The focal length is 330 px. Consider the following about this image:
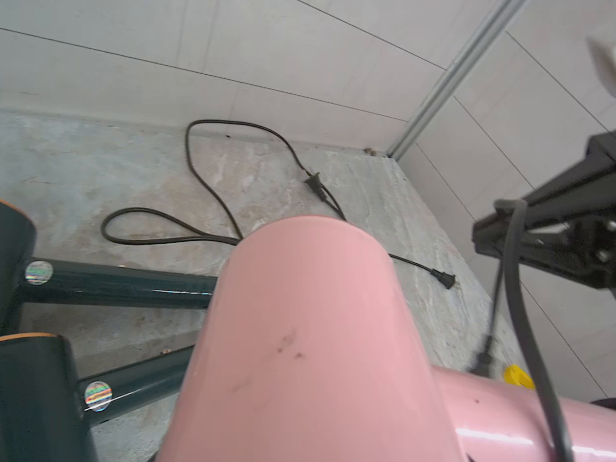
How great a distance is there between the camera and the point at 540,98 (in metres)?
0.656

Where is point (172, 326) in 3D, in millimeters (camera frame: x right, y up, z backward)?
(-130, -88, -311)

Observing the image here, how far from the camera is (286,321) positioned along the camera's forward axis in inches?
3.20

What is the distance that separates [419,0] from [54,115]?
555 mm

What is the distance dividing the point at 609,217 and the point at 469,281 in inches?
18.83

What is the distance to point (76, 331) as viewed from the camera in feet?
0.897

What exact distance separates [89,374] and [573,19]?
874 mm

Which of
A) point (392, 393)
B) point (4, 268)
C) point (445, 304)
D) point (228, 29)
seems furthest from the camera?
point (445, 304)

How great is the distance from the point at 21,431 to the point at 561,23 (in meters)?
0.894

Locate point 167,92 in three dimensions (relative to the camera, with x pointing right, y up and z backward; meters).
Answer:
(-0.192, 0.175, -0.480)

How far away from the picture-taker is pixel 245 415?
0.210 ft

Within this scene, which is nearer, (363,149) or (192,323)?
(192,323)

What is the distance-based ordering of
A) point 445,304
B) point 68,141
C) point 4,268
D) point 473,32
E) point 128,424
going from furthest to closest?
1. point 473,32
2. point 445,304
3. point 68,141
4. point 128,424
5. point 4,268

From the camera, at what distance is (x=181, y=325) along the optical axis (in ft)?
1.033

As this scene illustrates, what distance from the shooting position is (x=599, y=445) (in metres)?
0.137

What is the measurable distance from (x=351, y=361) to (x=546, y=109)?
77.2 cm

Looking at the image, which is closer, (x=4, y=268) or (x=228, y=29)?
(x=4, y=268)

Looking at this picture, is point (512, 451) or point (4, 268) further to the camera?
point (4, 268)

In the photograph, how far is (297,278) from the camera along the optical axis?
93mm

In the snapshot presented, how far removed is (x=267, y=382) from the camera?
0.069 meters

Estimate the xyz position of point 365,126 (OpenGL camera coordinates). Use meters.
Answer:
(0.127, 0.209, -0.746)

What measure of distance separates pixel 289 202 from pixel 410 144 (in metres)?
0.481

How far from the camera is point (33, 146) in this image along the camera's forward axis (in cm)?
36.0
